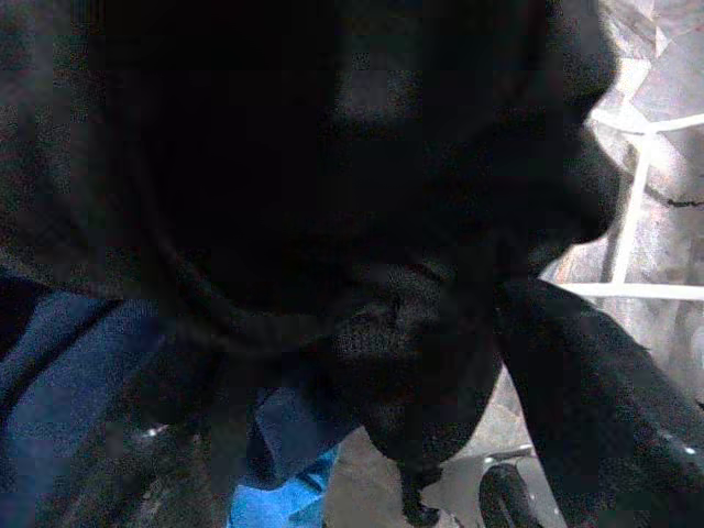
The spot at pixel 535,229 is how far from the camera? approx. 10.7 cm
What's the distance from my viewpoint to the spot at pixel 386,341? approx. 10.3 cm
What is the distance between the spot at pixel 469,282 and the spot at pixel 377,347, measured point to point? approx. 2.6 cm
